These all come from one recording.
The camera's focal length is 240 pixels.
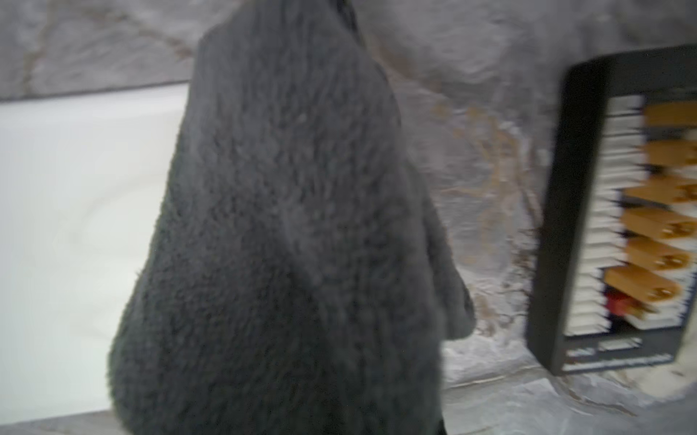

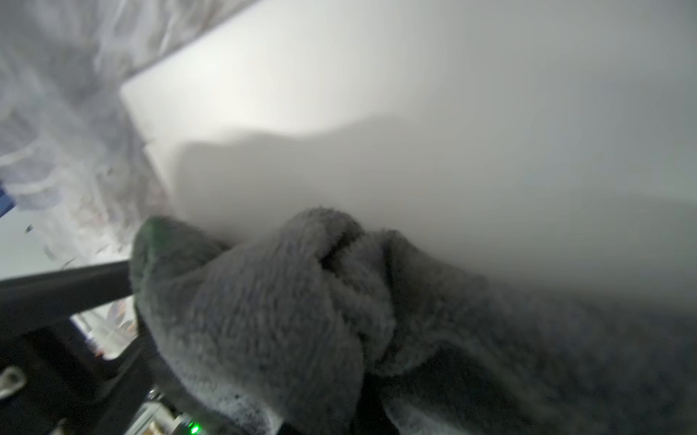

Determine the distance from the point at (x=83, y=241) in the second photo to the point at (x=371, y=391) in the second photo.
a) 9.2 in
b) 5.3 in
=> a)
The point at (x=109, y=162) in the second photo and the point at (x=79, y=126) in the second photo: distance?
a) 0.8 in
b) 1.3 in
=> a)
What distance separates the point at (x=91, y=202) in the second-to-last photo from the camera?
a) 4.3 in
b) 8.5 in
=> a)
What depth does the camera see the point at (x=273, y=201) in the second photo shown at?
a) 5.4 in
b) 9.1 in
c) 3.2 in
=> c)
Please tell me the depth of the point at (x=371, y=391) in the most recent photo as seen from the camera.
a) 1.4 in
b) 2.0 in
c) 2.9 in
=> c)
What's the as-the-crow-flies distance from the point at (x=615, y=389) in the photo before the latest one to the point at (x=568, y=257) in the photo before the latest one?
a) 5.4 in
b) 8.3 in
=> a)
